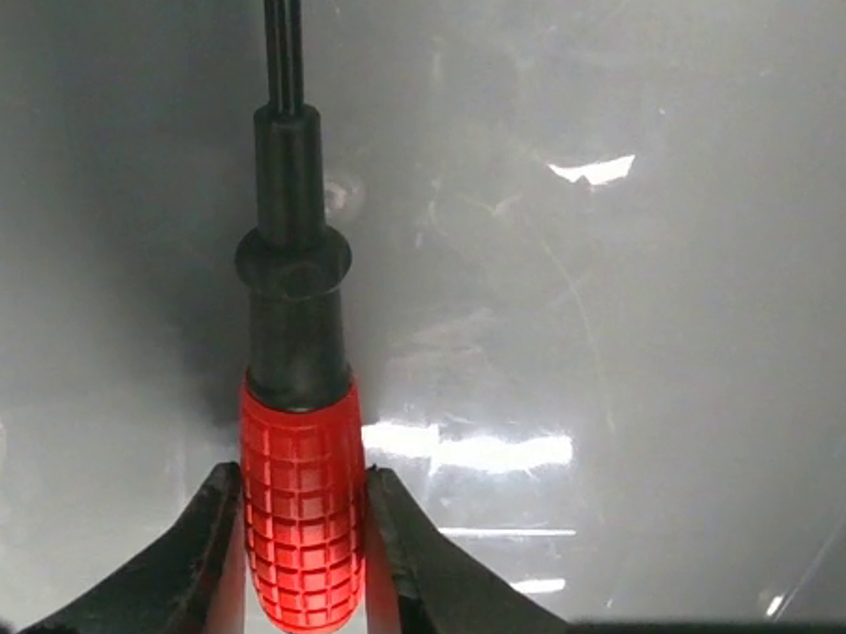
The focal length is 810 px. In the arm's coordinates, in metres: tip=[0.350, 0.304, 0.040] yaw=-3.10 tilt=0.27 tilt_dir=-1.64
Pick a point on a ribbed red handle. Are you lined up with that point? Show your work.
Ribbed red handle: pixel (302, 528)
Where the gripper would land: (311, 485)
Error right in the image ≈ -0.002 m
Error up in the image ≈ 0.001 m
Image right, in the arm's axes = (cos(yaw), sin(yaw)) = (cos(-3.10), sin(-3.10)) = (-0.999, -0.042)
Image up, in the arm's axes = (-sin(yaw), cos(yaw)) = (0.042, -0.999)
Move = error right * image right + error up * image up = -0.002 * (-0.999, -0.042) + 0.001 * (0.042, -0.999) = (0.002, -0.001) m
Goal = tip + move = (0.350, 0.304) + (0.002, -0.001) = (0.352, 0.303) m
Length of the move = sqrt(0.002^2 + (-0.001)^2) = 0.002 m
Lined up (within 0.02 m)? 0.002 < 0.02, so yes
